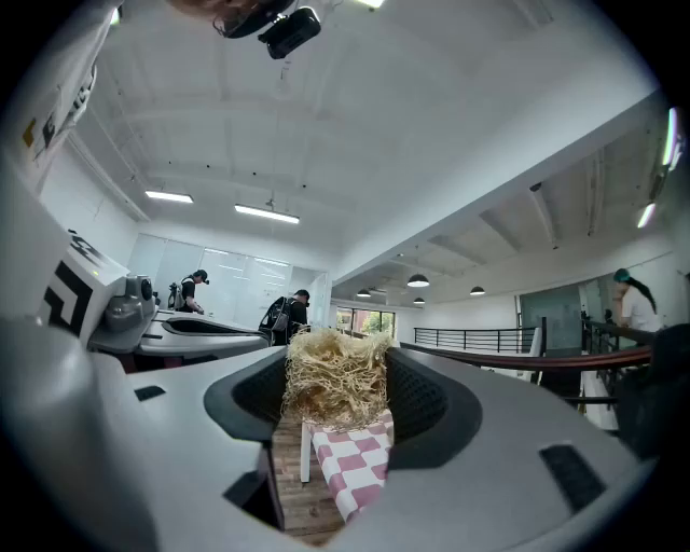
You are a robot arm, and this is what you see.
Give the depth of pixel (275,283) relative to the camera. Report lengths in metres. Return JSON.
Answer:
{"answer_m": 3.75}
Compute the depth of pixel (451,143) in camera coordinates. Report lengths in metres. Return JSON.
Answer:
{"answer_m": 1.21}
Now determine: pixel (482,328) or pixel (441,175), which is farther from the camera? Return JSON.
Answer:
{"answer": "pixel (482,328)"}
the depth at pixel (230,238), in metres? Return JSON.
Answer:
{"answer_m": 3.47}
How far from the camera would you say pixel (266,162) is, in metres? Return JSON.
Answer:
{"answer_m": 2.55}
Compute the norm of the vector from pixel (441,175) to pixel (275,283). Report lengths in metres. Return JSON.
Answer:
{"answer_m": 3.76}
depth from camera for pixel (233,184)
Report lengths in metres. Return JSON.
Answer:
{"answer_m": 2.85}
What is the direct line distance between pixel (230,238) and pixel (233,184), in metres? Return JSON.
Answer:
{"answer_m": 1.28}
